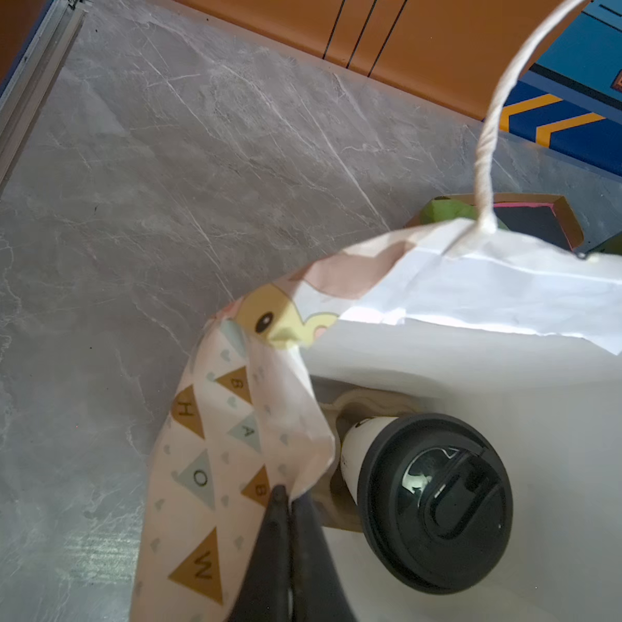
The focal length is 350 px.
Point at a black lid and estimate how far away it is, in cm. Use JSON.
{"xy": [436, 501], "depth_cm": 19.8}
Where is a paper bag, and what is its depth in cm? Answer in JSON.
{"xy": [506, 301], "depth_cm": 11.3}
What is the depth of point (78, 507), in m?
0.26
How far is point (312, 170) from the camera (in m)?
0.42
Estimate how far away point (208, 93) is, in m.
0.41
